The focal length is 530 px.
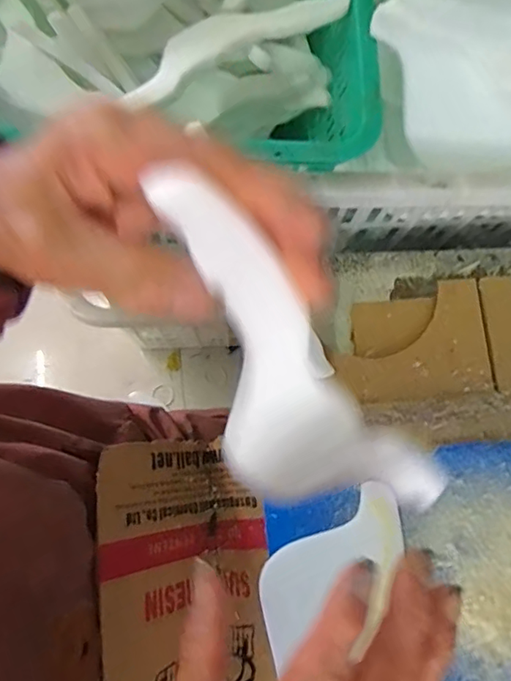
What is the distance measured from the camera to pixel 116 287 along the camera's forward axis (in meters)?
0.183

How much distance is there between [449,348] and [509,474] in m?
0.133

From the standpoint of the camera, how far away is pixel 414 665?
203 mm

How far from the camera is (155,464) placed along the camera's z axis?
0.511 metres

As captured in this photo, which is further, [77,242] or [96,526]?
[96,526]

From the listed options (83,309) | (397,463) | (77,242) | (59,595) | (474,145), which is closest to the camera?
(77,242)

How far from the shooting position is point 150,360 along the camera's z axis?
1158 millimetres

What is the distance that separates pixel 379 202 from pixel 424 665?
380 millimetres

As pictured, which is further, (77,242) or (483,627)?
(483,627)

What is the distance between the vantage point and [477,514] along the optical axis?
1.635 ft

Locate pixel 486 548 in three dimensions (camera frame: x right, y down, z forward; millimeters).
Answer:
(212, 191, 489)

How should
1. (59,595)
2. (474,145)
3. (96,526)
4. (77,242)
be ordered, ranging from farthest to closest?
(474,145), (96,526), (59,595), (77,242)

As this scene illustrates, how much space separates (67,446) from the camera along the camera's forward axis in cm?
47.5

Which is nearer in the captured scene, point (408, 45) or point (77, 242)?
point (77, 242)

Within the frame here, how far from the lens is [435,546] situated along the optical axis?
48.8 cm

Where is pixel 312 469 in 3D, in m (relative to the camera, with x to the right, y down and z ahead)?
(0.027, 0.062, 0.256)

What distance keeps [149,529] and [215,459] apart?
0.108 m

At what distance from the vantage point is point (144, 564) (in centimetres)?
47.5

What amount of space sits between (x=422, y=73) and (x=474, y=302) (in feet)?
0.768

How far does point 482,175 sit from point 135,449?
406mm

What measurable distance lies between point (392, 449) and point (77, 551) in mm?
276

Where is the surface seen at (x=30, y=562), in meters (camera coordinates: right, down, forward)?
(-0.149, 0.147, 0.352)

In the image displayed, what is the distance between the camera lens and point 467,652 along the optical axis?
18.42 inches
